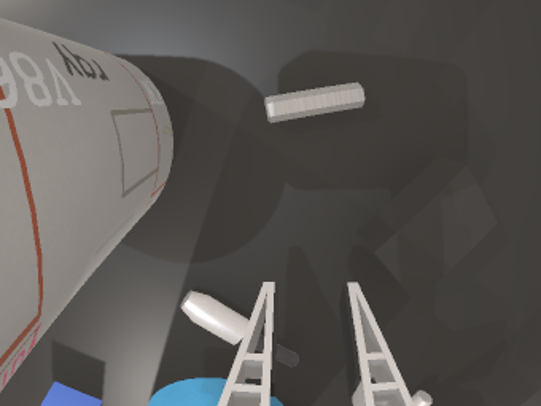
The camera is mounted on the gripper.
Of the two, the plug at (226, 324) and the bolt at (422, 400), which is closest to the camera? The plug.
Is pixel (509, 105) further away from the camera than pixel (46, 13)? True or false? True.
What's the camera's distance to pixel (502, 155)? 12.8 cm.
